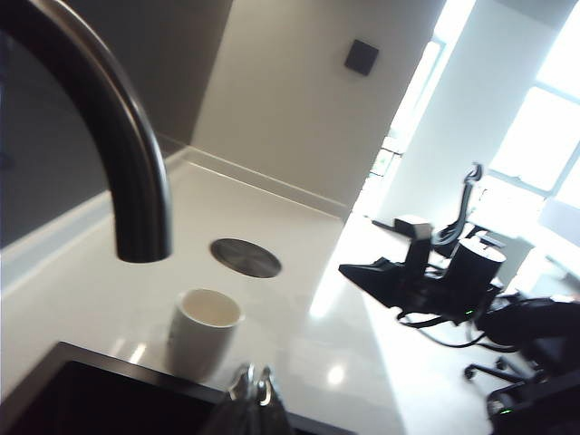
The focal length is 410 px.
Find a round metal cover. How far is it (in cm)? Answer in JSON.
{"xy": [246, 257], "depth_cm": 89.1}
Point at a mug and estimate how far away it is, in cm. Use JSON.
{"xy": [204, 330], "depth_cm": 49.6}
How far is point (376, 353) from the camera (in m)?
0.736
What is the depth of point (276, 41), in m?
1.241
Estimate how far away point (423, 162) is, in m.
3.819
